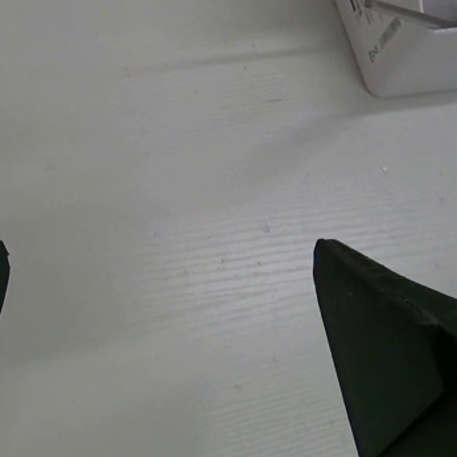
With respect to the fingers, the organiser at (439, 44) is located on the right.
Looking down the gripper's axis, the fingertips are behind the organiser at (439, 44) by 169 mm.
